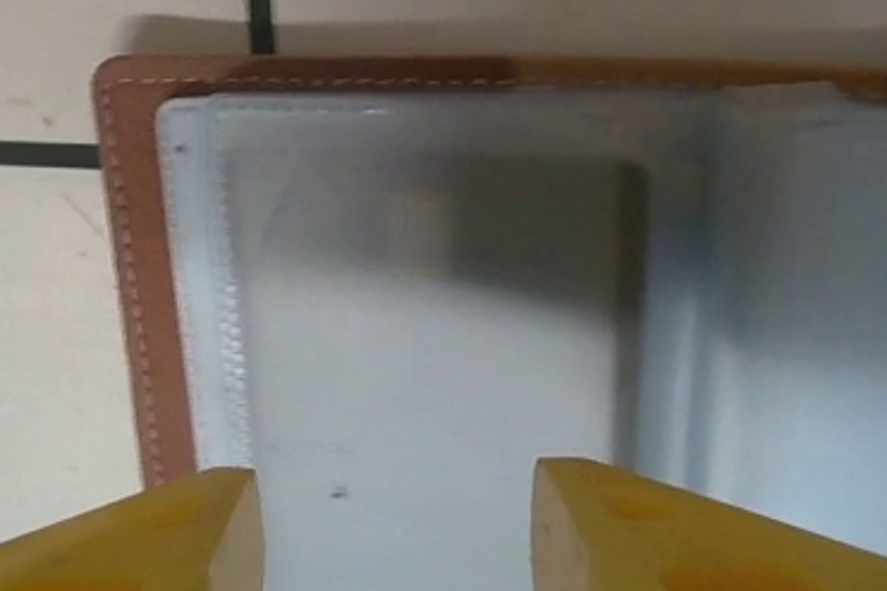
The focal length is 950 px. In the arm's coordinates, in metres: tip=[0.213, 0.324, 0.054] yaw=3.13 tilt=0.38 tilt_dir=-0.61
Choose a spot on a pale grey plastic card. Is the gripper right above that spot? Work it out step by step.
Pale grey plastic card: at (424, 288)
Spot straight below the gripper: (474, 364)
Offset right in the image ~ -0.006 m
Offset up in the image ~ 0.010 m
Image right, in the arm's axes = (cos(yaw), sin(yaw)) = (cos(3.13), sin(3.13)) = (-1.000, 0.012)
Image up, in the arm's axes = (-sin(yaw), cos(yaw)) = (-0.012, -1.000)
Move = offset right * image right + offset up * image up = -0.006 * (-1.000, 0.012) + 0.010 * (-0.012, -1.000) = (0.006, -0.010) m
Goal = tip + move = (0.213, 0.324) + (0.006, -0.010) = (0.219, 0.314) m
Distance to move = sqrt(0.006**2 + (-0.010)**2) = 0.012 m
Lined up (within 0.02 m)? 0.012 < 0.02, so yes
